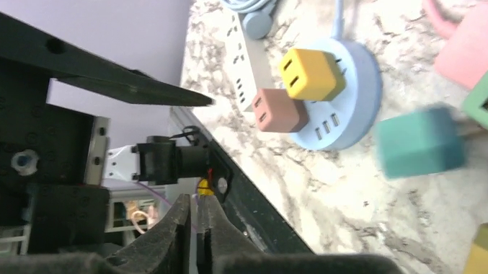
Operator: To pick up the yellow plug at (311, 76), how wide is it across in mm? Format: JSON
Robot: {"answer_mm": 54}
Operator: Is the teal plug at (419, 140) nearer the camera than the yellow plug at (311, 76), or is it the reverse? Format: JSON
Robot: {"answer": "teal plug"}
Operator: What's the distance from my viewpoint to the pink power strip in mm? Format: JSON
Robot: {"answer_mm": 180}
